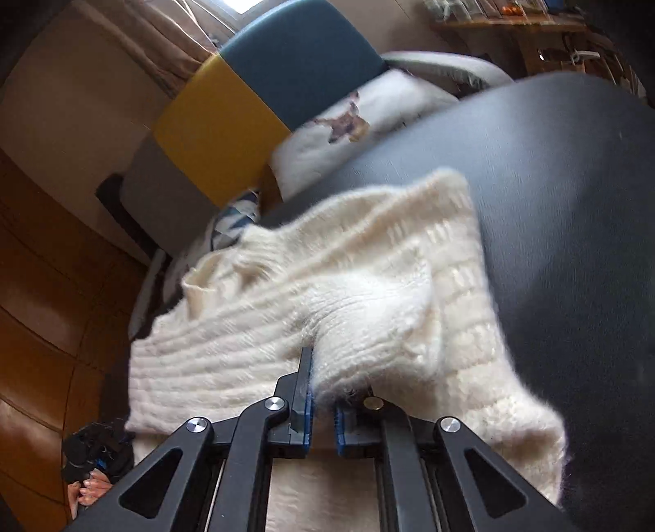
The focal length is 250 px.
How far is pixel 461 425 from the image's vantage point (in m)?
0.06

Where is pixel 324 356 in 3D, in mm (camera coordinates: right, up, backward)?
(1, -29, -100)

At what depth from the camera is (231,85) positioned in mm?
554

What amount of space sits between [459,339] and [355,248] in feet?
0.29

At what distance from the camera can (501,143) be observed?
14.6 centimetres

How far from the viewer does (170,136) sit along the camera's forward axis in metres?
0.65

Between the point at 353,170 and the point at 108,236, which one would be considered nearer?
the point at 353,170

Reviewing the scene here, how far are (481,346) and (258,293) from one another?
164 mm

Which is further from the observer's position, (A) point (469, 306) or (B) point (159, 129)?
(B) point (159, 129)

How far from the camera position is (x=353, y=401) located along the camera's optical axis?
3.26 inches

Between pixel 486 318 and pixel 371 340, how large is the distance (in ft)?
0.19

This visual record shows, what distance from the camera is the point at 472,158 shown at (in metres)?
0.16

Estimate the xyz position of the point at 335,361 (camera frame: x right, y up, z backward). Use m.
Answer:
(0.005, -0.029, -0.093)

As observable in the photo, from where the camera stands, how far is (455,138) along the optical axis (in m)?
0.18

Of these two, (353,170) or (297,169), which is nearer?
(353,170)

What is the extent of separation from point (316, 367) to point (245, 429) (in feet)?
0.14

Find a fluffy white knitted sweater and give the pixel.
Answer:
(327,286)

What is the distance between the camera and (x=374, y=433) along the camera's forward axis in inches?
2.68

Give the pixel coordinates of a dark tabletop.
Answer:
(552,204)
